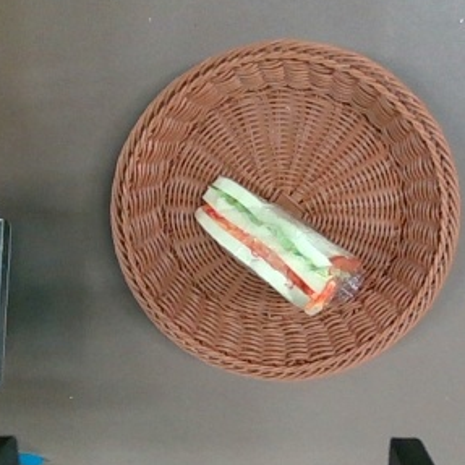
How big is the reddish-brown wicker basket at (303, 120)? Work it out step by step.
Real size ≈ 29.1 cm
Edges: (112, 209), (459, 209)
Apparent size = 459 − 112 = 347 px
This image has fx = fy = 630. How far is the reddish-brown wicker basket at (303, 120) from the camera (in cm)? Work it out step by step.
Depth = focal length × real size / apparent size = 630 × 29.1 / 347 = 52.8 cm
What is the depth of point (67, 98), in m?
0.57
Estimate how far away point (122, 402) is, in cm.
64.5
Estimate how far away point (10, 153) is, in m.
0.58
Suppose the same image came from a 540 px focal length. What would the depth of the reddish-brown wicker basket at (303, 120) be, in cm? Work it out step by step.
Depth = focal length × real size / apparent size = 540 × 29.1 / 347 = 45.3 cm
